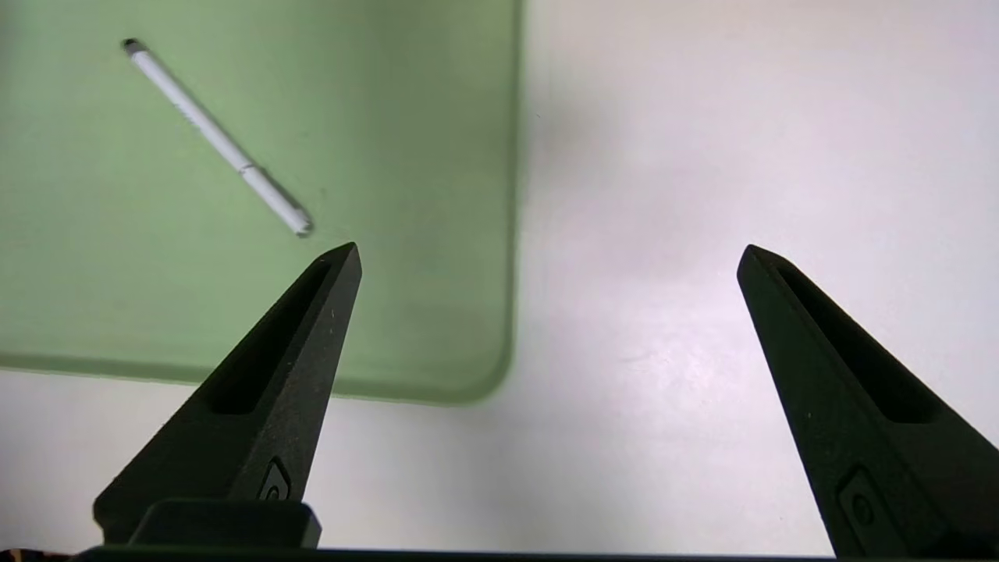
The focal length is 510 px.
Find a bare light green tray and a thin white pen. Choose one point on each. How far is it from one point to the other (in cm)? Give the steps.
Bare light green tray: at (359, 88), depth ≈ 26.5 cm
Thin white pen: at (293, 215), depth ≈ 27.3 cm
Difference across the image ≈ 7.6 cm
Depth difference = 27.3 - 26.5 = 0.8 cm
Straight-line distance = √(difference across the image² + depth difference²) = √(7.6² + 0.8²) = 7.6 cm
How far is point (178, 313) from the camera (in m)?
0.301
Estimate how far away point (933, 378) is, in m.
0.261
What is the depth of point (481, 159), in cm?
26.5
